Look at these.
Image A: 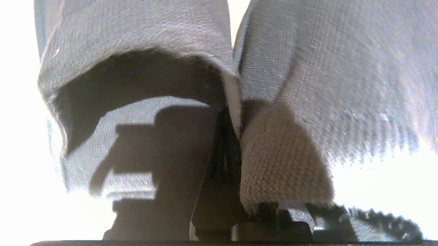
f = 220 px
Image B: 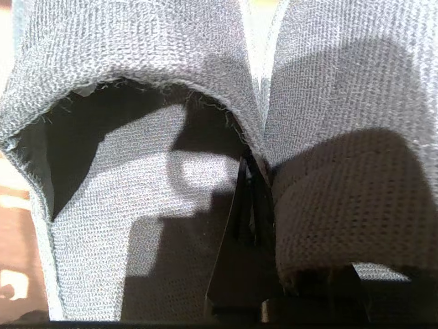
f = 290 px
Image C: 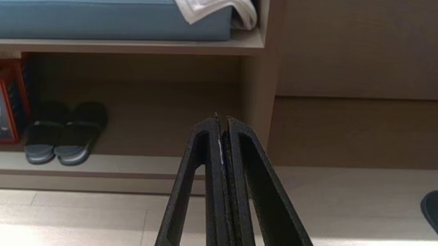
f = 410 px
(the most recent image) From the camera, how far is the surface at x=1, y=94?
105.3 centimeters
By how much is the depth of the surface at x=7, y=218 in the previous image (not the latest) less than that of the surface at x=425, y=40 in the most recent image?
92.4 centimeters
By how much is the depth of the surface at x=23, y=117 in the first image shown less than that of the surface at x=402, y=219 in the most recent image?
96.1 centimeters
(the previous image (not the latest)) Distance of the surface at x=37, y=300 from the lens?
52.8 centimeters
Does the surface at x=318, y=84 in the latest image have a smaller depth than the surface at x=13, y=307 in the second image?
No
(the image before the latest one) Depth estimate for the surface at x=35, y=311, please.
51.1 centimeters
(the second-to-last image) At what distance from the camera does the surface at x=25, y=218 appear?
52.6 centimeters
